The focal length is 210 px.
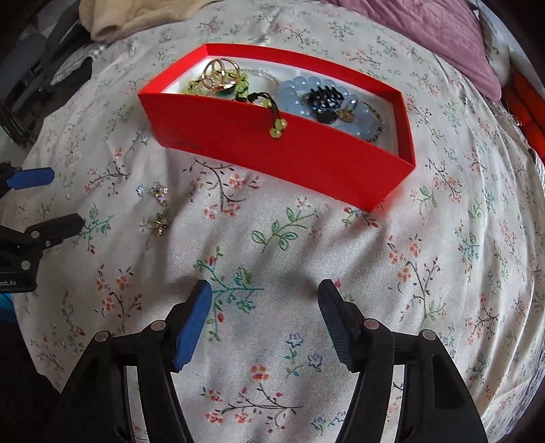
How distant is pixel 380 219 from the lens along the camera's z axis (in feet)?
0.437

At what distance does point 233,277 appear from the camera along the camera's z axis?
12.5 cm

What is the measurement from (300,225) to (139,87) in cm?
25.9

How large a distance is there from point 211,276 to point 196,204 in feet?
0.162

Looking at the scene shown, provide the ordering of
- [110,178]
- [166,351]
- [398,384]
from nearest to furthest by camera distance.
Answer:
[166,351], [398,384], [110,178]

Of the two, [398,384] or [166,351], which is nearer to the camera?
[166,351]

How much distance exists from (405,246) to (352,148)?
82mm

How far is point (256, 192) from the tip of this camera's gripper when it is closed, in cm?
6.4

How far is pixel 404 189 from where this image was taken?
0.464 ft

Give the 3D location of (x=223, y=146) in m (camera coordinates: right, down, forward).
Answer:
(-0.029, -0.057, 0.132)

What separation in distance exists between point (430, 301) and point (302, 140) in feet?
0.476

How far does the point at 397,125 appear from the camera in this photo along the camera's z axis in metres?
0.116

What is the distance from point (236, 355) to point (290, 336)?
1.35 inches

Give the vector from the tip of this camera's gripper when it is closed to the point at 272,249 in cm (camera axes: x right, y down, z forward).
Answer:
(0.3, -2.5, 0.2)

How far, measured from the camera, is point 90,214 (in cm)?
13.0

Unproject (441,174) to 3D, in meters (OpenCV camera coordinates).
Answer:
(0.177, -0.056, 0.151)

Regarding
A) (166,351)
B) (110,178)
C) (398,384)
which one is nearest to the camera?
(166,351)

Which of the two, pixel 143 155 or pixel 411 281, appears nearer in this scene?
pixel 411 281

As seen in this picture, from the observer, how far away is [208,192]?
0.139 meters

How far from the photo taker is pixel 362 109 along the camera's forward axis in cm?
12.3

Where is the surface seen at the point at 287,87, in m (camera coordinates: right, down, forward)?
(0.015, -0.106, 0.128)

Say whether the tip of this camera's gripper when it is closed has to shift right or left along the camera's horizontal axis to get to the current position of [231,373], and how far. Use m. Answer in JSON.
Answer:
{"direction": "left", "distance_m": 0.022}

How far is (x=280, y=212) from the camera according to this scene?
0.452ft

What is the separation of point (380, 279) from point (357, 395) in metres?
0.094

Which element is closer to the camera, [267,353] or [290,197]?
[267,353]

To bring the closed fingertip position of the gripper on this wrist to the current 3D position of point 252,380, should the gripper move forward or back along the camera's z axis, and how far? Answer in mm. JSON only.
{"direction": "back", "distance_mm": 27}

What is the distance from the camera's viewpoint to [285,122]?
0.313ft
